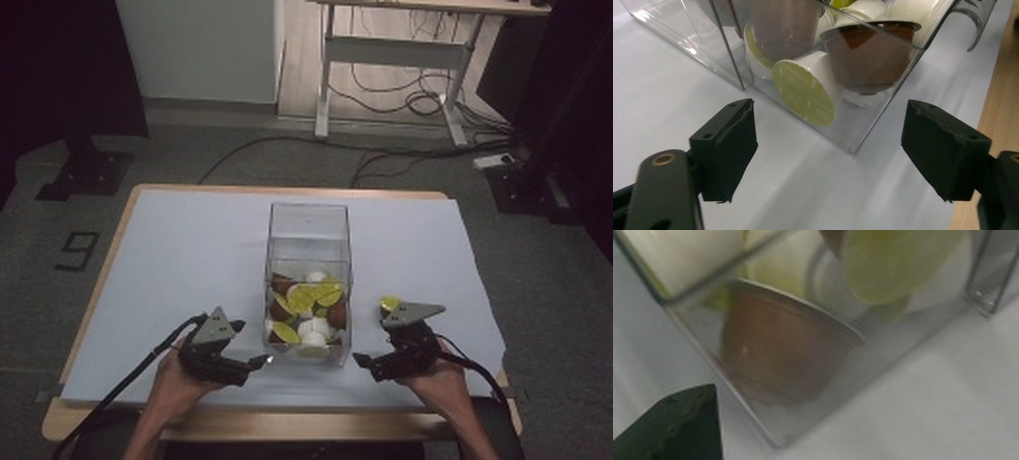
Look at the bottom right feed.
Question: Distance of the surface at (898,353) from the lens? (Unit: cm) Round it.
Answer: Approx. 18 centimeters

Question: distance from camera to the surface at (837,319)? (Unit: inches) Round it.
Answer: Approx. 6 inches

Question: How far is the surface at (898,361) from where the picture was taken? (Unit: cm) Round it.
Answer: Approx. 18 centimeters

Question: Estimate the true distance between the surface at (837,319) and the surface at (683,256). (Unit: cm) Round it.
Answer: Approx. 5 centimeters

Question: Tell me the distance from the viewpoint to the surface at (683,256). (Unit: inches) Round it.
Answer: Approx. 5 inches

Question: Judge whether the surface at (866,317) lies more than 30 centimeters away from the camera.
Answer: No

